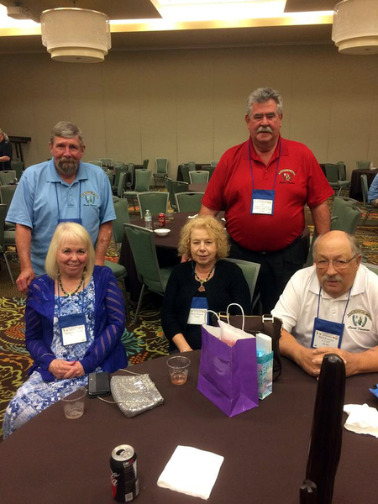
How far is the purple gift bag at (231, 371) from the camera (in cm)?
128.6
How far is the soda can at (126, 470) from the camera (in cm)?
95.8
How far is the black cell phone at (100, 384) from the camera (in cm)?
142.7
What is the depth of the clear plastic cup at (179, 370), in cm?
147.1
